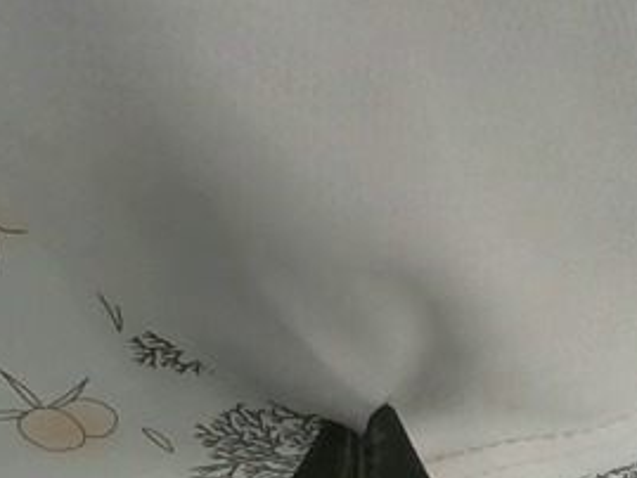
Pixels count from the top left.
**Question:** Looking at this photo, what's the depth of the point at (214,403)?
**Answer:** 14.2 centimetres

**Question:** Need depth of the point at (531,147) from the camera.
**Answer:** 11.6 centimetres

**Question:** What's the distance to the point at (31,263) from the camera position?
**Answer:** 12.1 centimetres

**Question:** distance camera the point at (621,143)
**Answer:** 11.6 centimetres

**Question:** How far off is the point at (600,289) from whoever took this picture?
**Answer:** 13.2 centimetres

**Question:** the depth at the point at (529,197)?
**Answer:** 12.0 centimetres

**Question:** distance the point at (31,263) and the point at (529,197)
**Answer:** 6.4 centimetres

